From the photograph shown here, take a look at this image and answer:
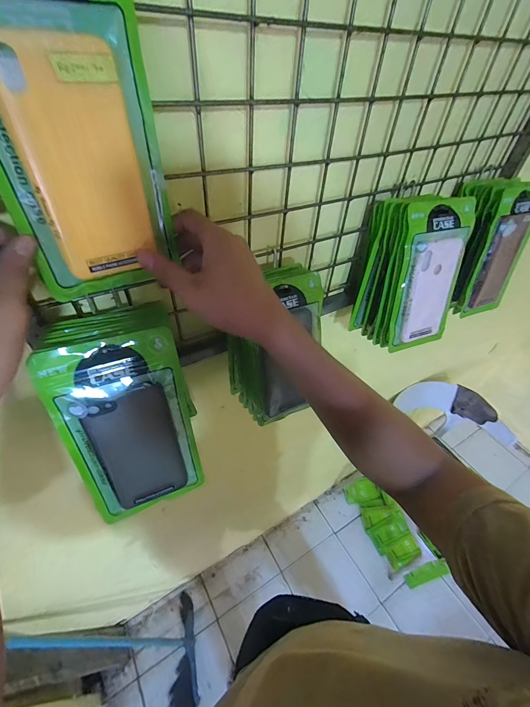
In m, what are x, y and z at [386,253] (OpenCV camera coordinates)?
(0.170, -0.140, 0.429)

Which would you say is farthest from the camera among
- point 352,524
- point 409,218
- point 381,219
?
point 352,524

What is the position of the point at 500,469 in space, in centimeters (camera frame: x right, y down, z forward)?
(134.1, 66.0, 174.9)

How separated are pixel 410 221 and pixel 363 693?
47.5cm

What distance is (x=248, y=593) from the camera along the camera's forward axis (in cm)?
125.4

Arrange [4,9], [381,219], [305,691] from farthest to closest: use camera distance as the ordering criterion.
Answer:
[381,219], [305,691], [4,9]

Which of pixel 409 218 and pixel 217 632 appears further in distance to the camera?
pixel 217 632

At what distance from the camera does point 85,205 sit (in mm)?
231

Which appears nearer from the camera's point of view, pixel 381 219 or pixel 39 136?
pixel 39 136

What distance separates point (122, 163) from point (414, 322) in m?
0.410

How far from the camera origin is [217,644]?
1130 mm

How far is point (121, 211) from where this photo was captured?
9.70 inches

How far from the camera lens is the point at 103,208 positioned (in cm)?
23.8

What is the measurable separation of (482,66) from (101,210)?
1.599 feet

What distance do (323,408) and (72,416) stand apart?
23.3 cm

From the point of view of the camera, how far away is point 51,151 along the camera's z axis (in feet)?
0.673

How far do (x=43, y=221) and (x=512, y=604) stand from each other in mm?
441

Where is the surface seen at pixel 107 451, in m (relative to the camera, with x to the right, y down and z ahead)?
(-0.155, 0.097, 0.302)

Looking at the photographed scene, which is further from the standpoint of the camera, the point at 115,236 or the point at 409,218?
the point at 409,218

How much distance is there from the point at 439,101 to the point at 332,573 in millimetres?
1584

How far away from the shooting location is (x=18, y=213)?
21.6cm

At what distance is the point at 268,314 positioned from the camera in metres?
0.257

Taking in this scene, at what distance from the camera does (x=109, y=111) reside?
209 millimetres
